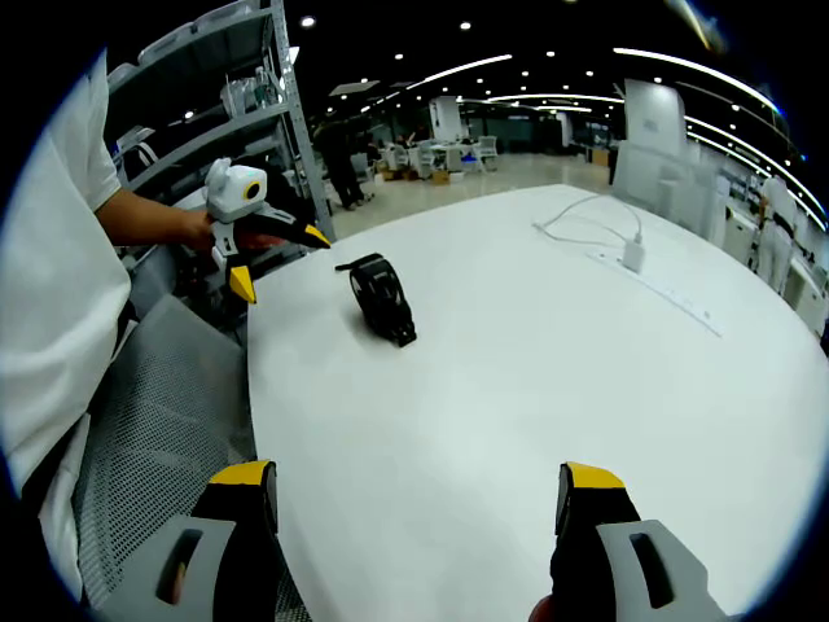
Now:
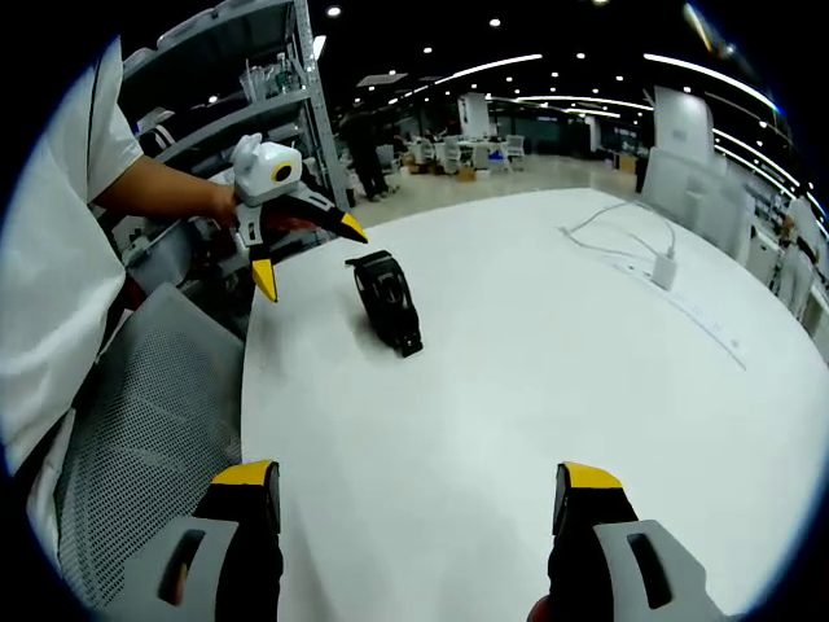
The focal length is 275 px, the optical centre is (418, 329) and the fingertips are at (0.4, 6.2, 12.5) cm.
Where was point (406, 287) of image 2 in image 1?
[398, 284]
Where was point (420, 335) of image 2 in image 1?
[414, 326]
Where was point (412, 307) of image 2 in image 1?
[405, 302]
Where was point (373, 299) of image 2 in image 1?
[370, 297]
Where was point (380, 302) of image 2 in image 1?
[377, 298]
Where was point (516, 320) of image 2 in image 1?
[498, 309]
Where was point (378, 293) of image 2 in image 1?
[375, 290]
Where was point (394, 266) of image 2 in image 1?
[387, 266]
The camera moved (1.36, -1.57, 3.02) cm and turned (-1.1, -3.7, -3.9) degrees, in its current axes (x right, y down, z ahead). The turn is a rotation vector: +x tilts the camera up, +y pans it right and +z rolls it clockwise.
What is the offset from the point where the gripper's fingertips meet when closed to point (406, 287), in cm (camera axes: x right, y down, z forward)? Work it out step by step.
Same point in image 1: (398, 284)
Lens distortion: small
With the camera's turn undone = (398, 284) rotated by (1.1, 3.7, 3.9) degrees = (419, 278)
Parallax in x = 419 - 406 = 13 px
Pixels from centre = 419 - 418 = 1 px
Depth = (focal length × move right - pixels from centre × move ahead) / parallax = (275 × 1.36 - 1 × 3.02) / 13 = (374 - 3.02) / 13 = 370.98 / 13 = 28.5 cm
Right of the camera = (x - centre x) × depth / focal length = (406 - 418) × 28.5 / 275 = -1.2 cm
Down from the camera = (y - centre y) × depth / focal length = (287 - 329) × 28.5 / 275 = -4.4 cm
From the fingertips = (right, down, depth) - fingertips = (-1.2, -4.4, 28.5) - (0.4, 6.2, 12.5) = (-1.6, -10.6, 16.0) cm
Between the fingers? no
